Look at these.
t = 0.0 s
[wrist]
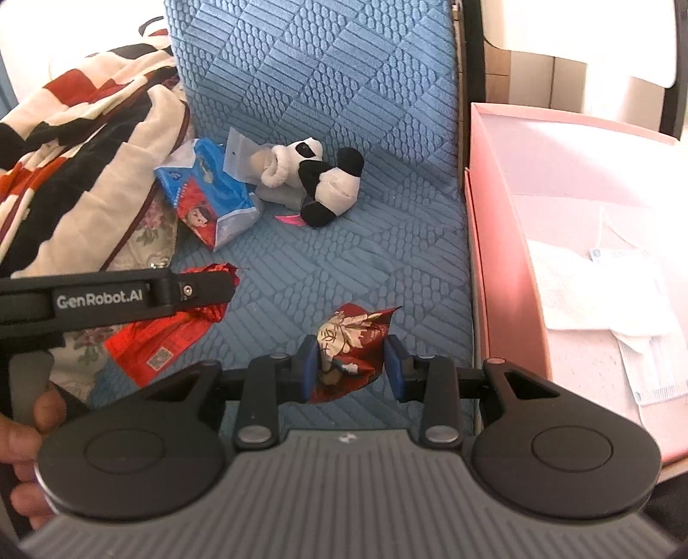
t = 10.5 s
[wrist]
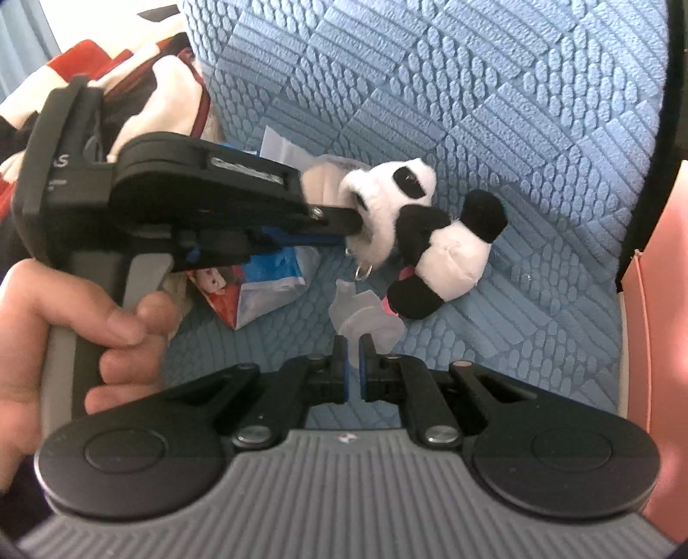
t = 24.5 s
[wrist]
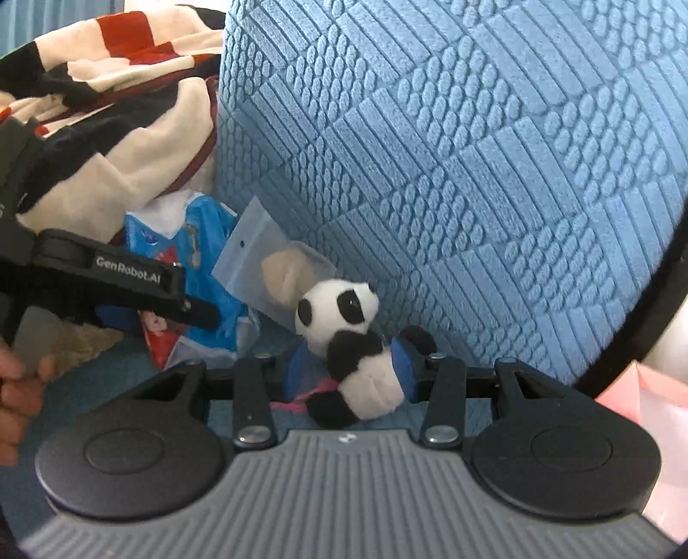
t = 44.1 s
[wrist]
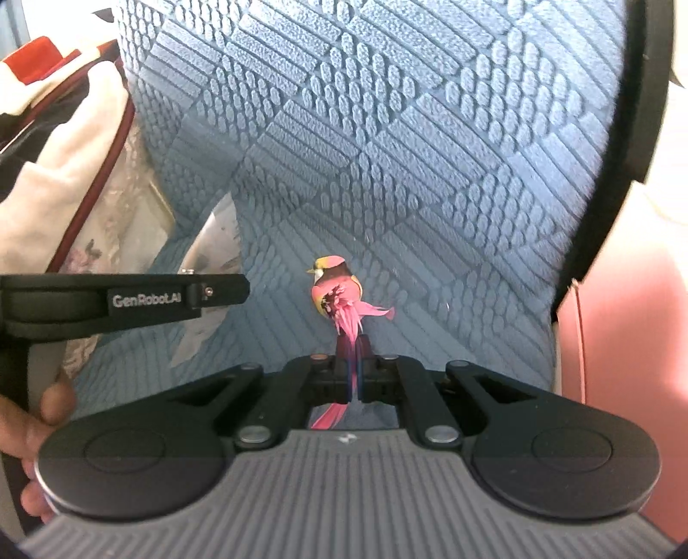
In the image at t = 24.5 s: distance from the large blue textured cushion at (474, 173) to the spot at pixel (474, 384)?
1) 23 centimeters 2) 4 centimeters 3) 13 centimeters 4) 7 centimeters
3

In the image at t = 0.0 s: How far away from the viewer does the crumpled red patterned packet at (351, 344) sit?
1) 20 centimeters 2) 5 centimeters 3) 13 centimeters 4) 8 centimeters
3

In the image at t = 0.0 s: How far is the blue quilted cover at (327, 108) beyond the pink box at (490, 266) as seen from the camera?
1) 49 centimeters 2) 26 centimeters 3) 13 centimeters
3

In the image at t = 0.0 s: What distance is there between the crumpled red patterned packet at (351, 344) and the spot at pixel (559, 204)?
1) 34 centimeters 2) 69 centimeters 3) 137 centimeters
1

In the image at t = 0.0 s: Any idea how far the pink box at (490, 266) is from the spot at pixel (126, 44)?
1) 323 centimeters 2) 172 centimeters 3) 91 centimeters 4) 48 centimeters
3

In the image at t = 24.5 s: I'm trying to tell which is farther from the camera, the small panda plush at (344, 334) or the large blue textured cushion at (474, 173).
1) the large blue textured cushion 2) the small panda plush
2

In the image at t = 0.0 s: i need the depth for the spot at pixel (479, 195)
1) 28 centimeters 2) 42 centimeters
1

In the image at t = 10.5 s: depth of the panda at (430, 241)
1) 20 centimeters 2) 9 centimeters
1

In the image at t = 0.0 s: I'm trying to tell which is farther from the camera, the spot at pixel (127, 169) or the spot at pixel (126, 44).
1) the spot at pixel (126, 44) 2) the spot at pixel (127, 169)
1

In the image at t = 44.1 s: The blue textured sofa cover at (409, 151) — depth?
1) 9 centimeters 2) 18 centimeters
2

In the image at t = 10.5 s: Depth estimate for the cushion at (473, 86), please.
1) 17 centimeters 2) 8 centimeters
1

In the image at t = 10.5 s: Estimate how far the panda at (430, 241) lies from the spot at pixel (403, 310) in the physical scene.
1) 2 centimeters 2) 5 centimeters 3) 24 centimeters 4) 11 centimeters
2

